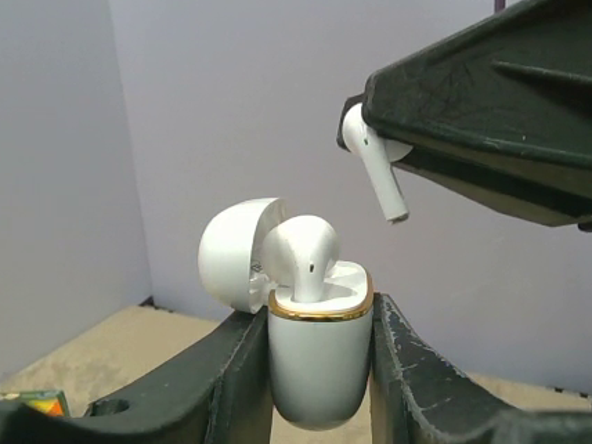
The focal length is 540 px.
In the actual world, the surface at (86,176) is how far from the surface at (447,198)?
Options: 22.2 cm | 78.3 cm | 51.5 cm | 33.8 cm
51.5 cm
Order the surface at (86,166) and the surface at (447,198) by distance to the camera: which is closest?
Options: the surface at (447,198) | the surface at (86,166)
the surface at (447,198)
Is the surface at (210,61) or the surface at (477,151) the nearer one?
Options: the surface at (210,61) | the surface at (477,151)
the surface at (477,151)
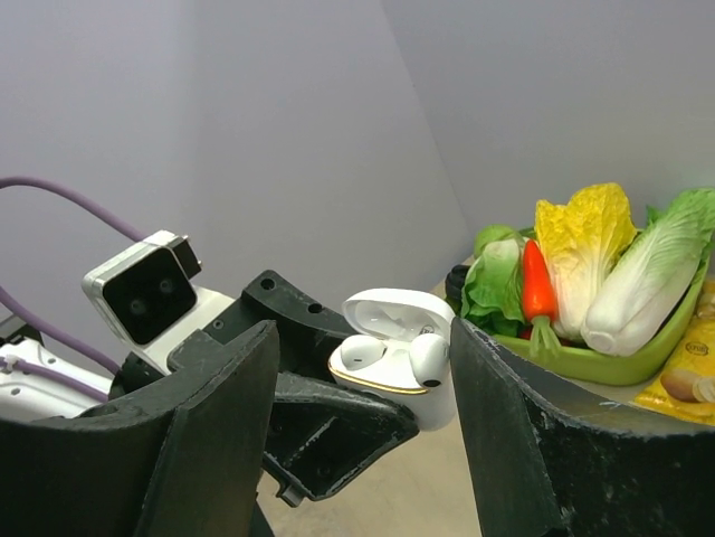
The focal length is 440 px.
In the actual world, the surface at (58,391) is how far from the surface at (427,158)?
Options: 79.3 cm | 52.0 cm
79.3 cm
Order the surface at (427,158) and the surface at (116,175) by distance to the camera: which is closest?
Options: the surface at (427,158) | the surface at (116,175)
the surface at (116,175)
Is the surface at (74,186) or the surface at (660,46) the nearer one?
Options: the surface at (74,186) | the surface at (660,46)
the surface at (660,46)
